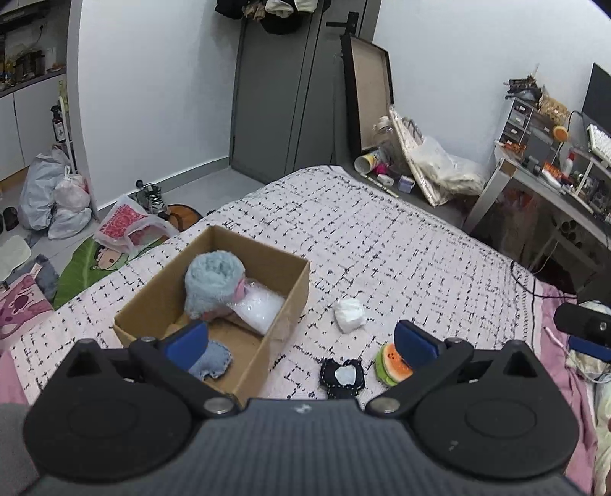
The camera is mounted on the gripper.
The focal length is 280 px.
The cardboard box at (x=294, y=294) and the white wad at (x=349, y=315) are 105 mm apart.
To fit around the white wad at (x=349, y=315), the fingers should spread 44 mm.
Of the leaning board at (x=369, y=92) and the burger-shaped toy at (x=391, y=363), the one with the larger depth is the leaning board.
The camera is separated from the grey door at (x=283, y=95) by 1314 mm.
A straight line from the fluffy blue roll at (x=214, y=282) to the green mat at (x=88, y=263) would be 1000 mm long.
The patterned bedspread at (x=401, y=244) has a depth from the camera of 571 mm.
